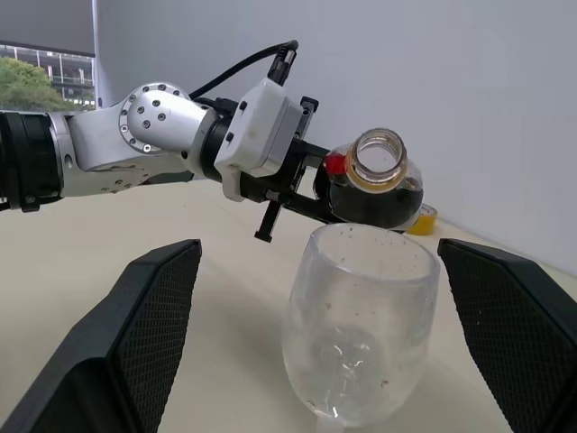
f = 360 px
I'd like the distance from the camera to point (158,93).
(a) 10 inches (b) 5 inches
a

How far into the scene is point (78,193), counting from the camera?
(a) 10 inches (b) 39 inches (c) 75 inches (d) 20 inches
a

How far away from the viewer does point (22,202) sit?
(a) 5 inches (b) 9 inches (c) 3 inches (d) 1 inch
b

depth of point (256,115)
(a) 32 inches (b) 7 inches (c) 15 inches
b

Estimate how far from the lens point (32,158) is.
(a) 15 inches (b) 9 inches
b

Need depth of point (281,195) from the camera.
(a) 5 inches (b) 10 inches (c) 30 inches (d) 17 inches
b

